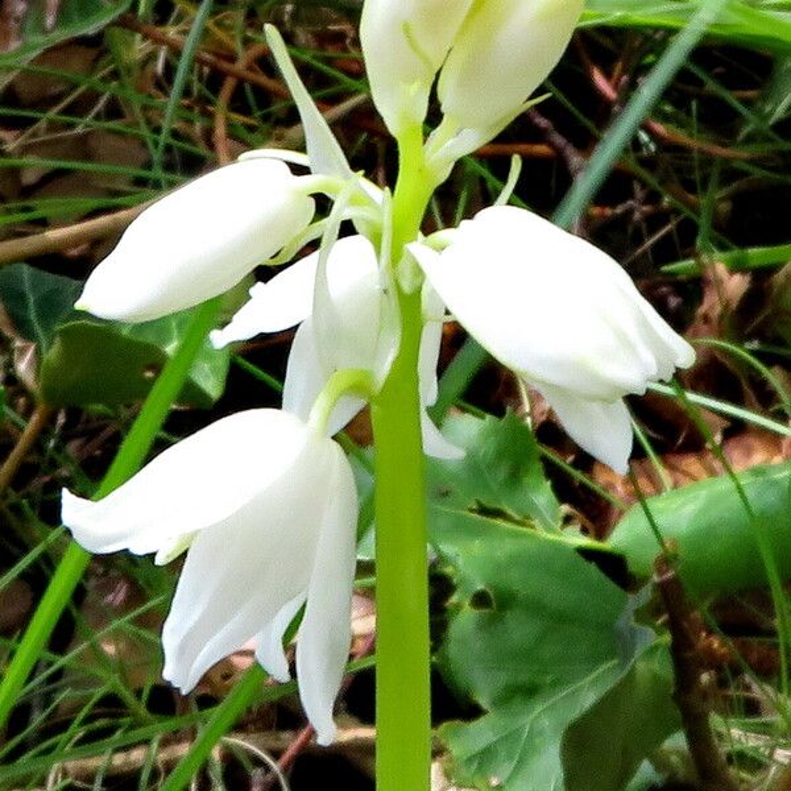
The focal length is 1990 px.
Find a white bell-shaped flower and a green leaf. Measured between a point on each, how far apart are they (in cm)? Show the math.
White bell-shaped flower: pixel (244, 549), depth ≈ 12.1 cm
Green leaf: pixel (525, 646), depth ≈ 16.7 cm
Gap across the image ≈ 2.3 cm
Depth gap = 16.7 - 12.1 = 4.6 cm
Distance = √(gap across the image² + depth gap²) = √(2.3² + 4.6²) = 5.1 cm
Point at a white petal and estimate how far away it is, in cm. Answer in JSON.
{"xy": [328, 604], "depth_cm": 12.4}
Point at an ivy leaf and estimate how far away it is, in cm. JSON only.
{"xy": [124, 364], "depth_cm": 19.2}
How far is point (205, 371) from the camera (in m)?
0.199
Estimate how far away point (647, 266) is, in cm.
23.9
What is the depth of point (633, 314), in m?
0.117
